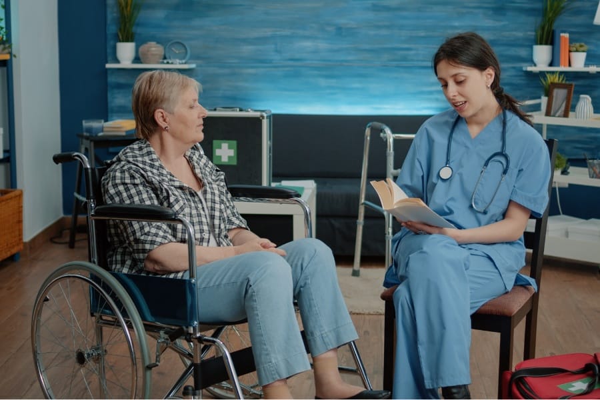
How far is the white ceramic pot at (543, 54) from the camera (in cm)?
459.8
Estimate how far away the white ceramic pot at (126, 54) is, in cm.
477.3
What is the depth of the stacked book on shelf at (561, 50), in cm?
455.5
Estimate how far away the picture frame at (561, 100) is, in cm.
416.0
